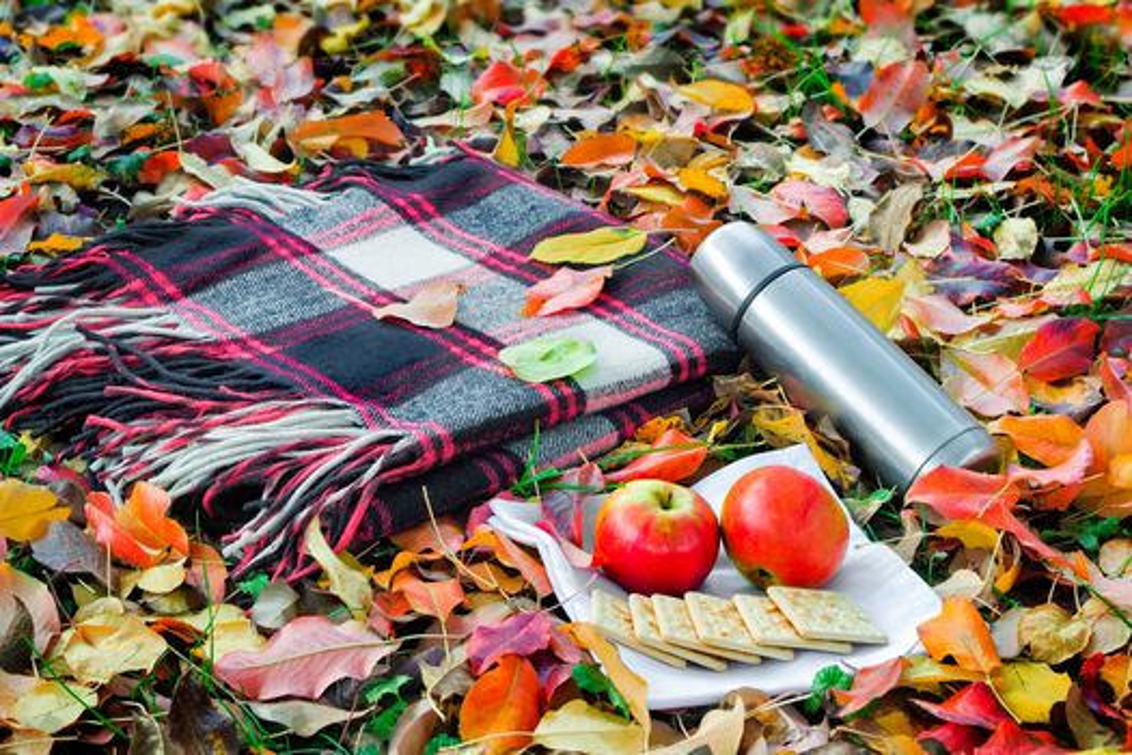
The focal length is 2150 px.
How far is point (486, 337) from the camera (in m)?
1.402
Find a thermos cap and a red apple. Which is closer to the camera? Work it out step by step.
Thermos cap: at (738, 268), depth: about 139.7 cm
Red apple: at (656, 538), depth: about 119.0 cm
Compare the depths: 119.0 < 139.7
Closer: red apple
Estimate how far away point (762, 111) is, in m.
1.812
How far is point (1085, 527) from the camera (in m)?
1.271
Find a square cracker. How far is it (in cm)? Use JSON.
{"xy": [779, 626], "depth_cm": 116.4}
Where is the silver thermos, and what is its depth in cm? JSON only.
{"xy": [835, 359], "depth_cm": 133.9}
